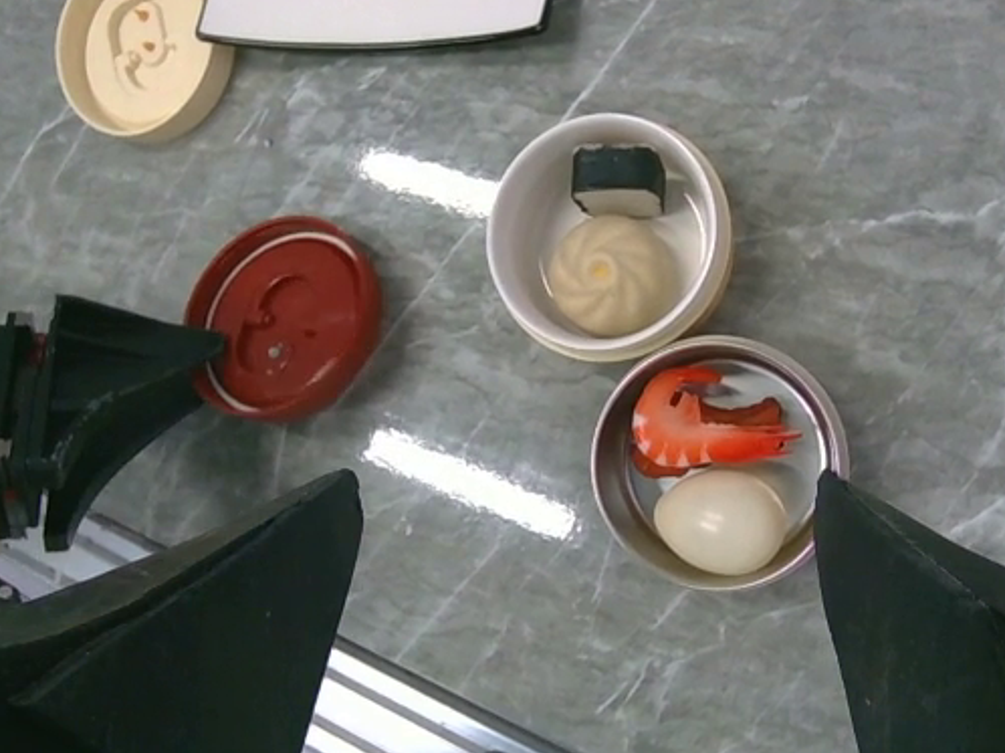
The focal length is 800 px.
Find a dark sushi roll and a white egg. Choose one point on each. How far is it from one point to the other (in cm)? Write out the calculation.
Dark sushi roll: pixel (616, 174), depth ~ 36.2 cm
White egg: pixel (717, 521), depth ~ 35.8 cm
Difference across the image ~ 16.4 cm
Depth difference = 36.2 - 35.8 = 0.4 cm
Total distance = sqrt(difference across the image**2 + depth difference**2) = sqrt(16.4**2 + 0.4**2) = 16.4 cm
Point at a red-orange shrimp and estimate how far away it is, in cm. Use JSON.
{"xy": [675, 431], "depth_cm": 36.1}
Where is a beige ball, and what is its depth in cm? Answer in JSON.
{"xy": [600, 275], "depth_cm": 37.1}
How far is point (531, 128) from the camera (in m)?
0.431
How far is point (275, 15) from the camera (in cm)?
45.0
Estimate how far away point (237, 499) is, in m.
0.474
